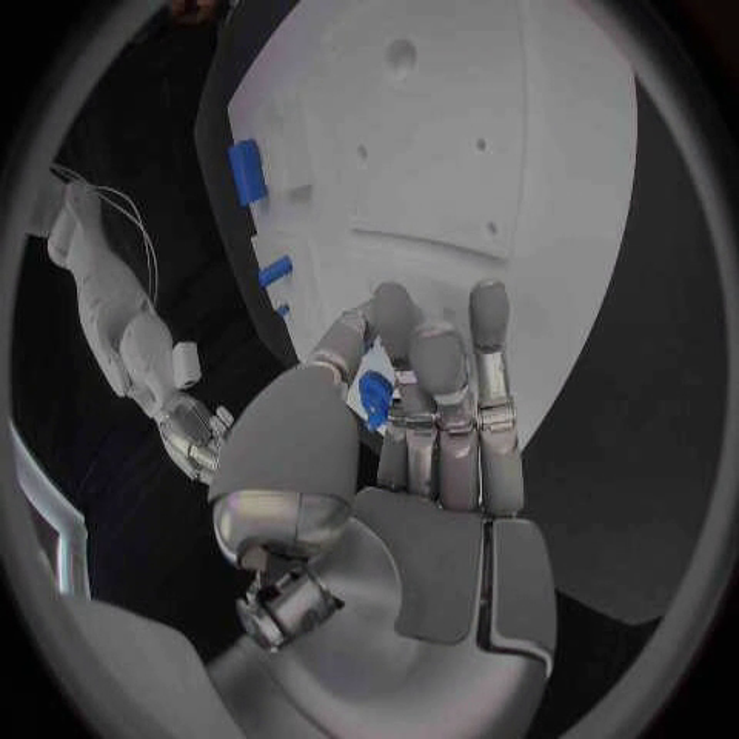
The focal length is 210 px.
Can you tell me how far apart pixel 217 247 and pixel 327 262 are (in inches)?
33.12

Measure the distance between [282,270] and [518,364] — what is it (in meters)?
0.215

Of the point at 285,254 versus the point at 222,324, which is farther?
the point at 222,324

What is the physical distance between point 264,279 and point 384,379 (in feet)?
0.483

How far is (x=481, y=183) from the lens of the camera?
0.071 m

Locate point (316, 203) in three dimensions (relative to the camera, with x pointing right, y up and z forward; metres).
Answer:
(-0.048, 0.113, 0.152)

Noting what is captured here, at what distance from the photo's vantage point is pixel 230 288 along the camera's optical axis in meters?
0.805

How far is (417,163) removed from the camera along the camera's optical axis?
8.4 centimetres

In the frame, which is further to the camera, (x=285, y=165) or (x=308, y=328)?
(x=308, y=328)

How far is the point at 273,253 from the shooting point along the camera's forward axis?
8.66 inches

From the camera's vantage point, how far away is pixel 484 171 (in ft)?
0.220

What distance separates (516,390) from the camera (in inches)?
4.45

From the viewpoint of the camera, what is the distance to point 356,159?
0.102 metres

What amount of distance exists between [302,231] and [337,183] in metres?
0.070

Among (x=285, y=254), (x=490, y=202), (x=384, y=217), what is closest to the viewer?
(x=490, y=202)

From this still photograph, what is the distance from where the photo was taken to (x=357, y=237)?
0.143m

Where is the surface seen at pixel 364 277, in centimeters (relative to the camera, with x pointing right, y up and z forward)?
(-0.7, 5.8, 15.7)

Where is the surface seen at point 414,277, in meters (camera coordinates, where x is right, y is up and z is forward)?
(0.026, 0.047, 0.126)

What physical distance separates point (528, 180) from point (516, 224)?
0.058ft

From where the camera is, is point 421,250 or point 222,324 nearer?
point 421,250

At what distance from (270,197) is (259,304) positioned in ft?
0.972

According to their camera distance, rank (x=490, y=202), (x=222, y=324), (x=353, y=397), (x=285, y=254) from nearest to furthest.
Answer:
(x=490, y=202) < (x=285, y=254) < (x=353, y=397) < (x=222, y=324)

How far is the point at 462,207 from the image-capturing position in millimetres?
82
